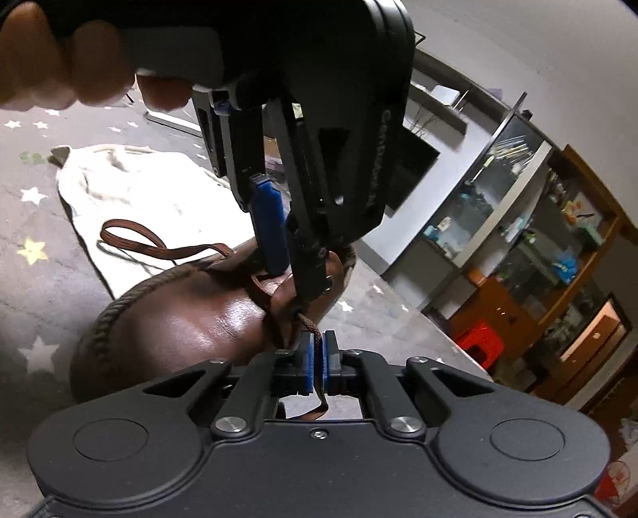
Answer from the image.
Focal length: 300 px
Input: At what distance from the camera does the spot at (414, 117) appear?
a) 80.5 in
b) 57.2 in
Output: a)
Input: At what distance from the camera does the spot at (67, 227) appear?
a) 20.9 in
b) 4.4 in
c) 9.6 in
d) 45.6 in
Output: c)
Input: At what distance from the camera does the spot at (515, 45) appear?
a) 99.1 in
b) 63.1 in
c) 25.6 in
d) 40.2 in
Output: b)
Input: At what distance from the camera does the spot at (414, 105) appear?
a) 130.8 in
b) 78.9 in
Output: b)
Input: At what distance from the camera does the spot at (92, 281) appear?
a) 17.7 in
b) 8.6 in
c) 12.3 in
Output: b)
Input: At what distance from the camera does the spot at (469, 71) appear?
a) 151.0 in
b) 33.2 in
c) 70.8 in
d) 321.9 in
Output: c)
